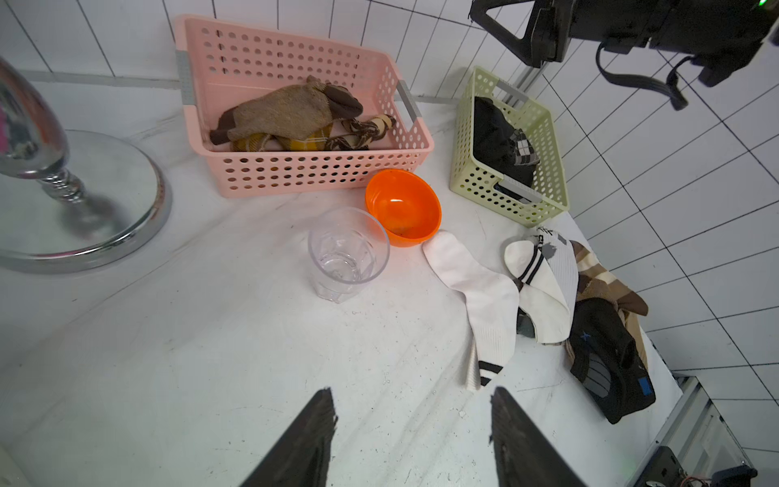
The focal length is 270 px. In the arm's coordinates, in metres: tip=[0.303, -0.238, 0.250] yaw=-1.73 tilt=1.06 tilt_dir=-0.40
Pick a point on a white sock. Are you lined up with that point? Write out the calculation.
White sock: pixel (488, 288)
Spot straight below the gripper: (312, 411)
Offset right in the image ≈ 0.230 m
Offset up in the image ≈ 0.153 m
Image right, in the arm's axes = (cos(yaw), sin(yaw)) = (cos(-1.73), sin(-1.73)) = (-0.159, -0.987)
Image up, in the arm's axes = (-sin(yaw), cos(yaw)) = (0.987, -0.159)
Move = offset right * image right + offset up * image up = 0.230 * (-0.159, -0.987) + 0.153 * (0.987, -0.159) = (0.114, -0.251) m
Target = tip + move = (0.303, -0.238) + (0.114, -0.251) = (0.417, -0.489) m
Distance to move = sqrt(0.114^2 + (-0.251)^2) = 0.276 m
Lined up (within 0.02 m)? 0.276 >= 0.02, so no
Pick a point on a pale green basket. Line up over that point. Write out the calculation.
Pale green basket: pixel (474, 178)
Spot straight below the gripper: (312, 411)
Offset right in the image ≈ 0.206 m
Offset up in the image ≈ 0.321 m
Image right, in the arm's axes = (cos(yaw), sin(yaw)) = (cos(-1.73), sin(-1.73)) = (-0.159, -0.987)
Image up, in the arm's axes = (-sin(yaw), cos(yaw)) = (0.987, -0.159)
Move = offset right * image right + offset up * image up = 0.206 * (-0.159, -0.987) + 0.321 * (0.987, -0.159) = (0.284, -0.254) m
Target = tip + move = (0.303, -0.238) + (0.284, -0.254) = (0.587, -0.492) m
Distance to move = sqrt(0.284^2 + (-0.254)^2) = 0.381 m
Already lined up (within 0.02 m)? 0.381 >= 0.02, so no
